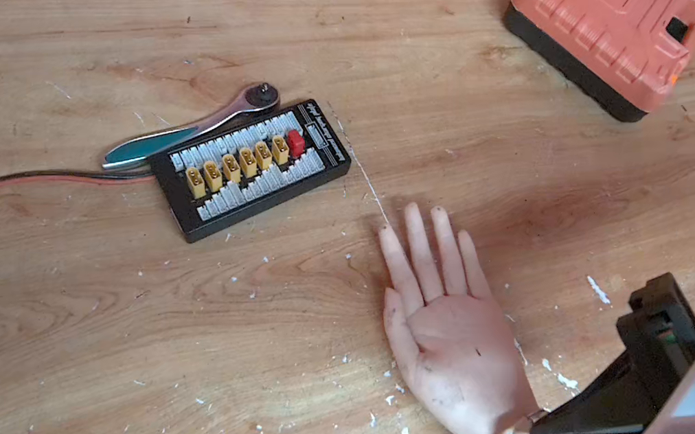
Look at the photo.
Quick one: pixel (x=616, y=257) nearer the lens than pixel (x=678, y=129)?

Yes.

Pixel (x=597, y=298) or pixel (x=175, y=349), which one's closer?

Pixel (x=175, y=349).

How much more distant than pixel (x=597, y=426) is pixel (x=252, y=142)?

16.2 centimeters.

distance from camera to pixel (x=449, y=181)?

42.2 centimeters.

